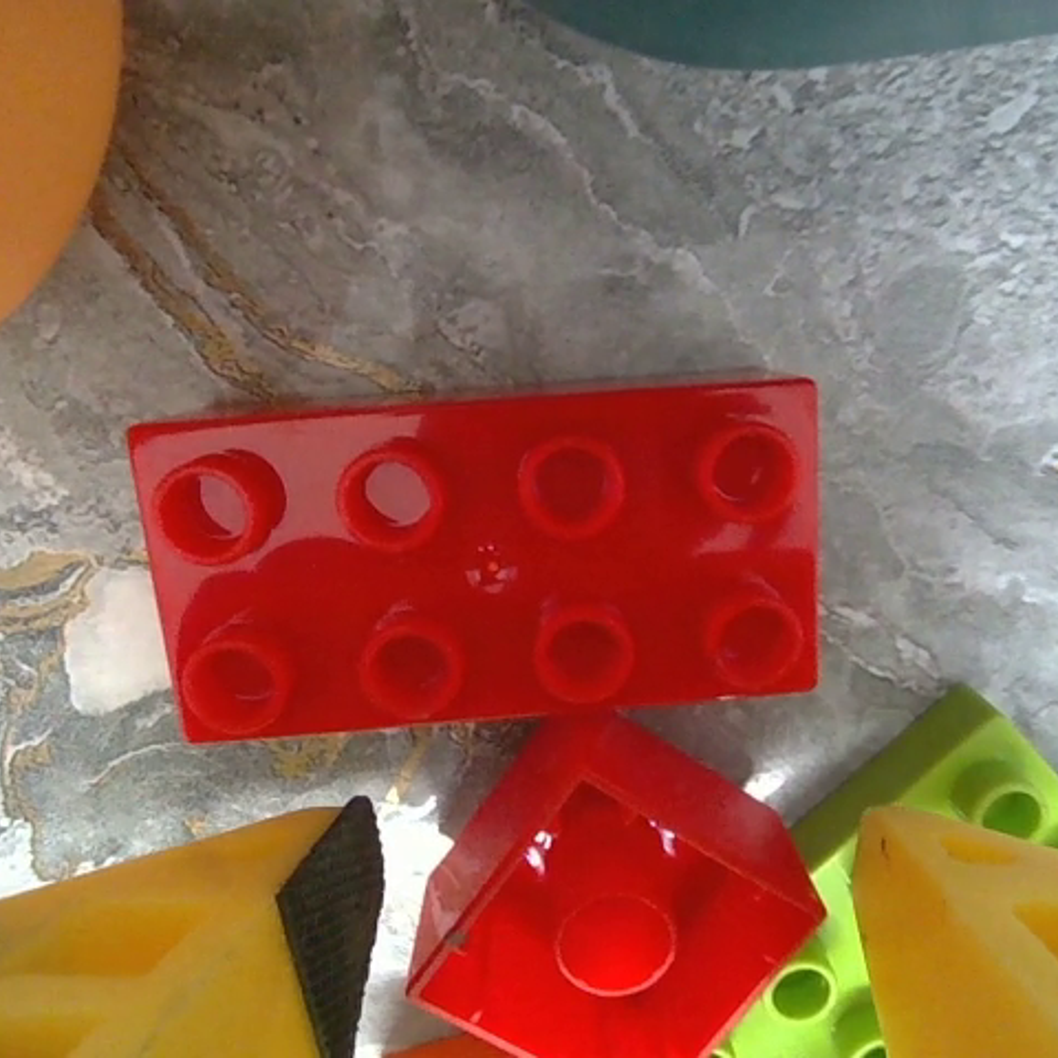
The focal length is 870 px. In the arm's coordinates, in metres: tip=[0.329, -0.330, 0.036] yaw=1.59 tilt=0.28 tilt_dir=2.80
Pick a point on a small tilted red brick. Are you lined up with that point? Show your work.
Small tilted red brick: at (622, 893)
Where the gripper would land: (611, 855)
Offset right in the image ≈ 0.001 m
Offset up in the image ≈ -0.001 m
Image right, in the arm's axes = (cos(yaw), sin(yaw)) = (cos(1.59), sin(1.59)) = (-0.019, 1.000)
Image up, in the arm's axes = (-sin(yaw), cos(yaw)) = (-1.000, -0.019)
Move = offset right · image right + offset up · image up = 0.001 · (-0.019, 1.000) + (-0.001) · (-1.000, -0.019) = (0.001, 0.001) m
Goal = tip + move = (0.329, -0.330) + (0.001, 0.001) = (0.330, -0.329) m
Distance to move = √(0.001² + 0.001²) = 0.001 m
Lined up (within 0.02 m)? 0.001 < 0.02, so yes
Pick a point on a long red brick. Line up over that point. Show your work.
Long red brick: at (479, 552)
Where the gripper would land: (611, 855)
Offset right in the image ≈ -0.012 m
Offset up in the image ≈ 0.035 m
Image right, in the arm's axes = (cos(yaw), sin(yaw)) = (cos(1.59), sin(1.59)) = (-0.019, 1.000)
Image up, in the arm's axes = (-sin(yaw), cos(yaw)) = (-1.000, -0.019)
Move = offset right · image right + offset up · image up = -0.012 · (-0.019, 1.000) + 0.035 · (-1.000, -0.019) = (-0.035, -0.013) m
Goal = tip + move = (0.329, -0.330) + (-0.035, -0.013) = (0.294, -0.343) m
Distance to move = √((-0.035)² + (-0.013)²) = 0.037 m
Lined up before the move (within 0.02 m)? 0.037 ≥ 0.02, so no
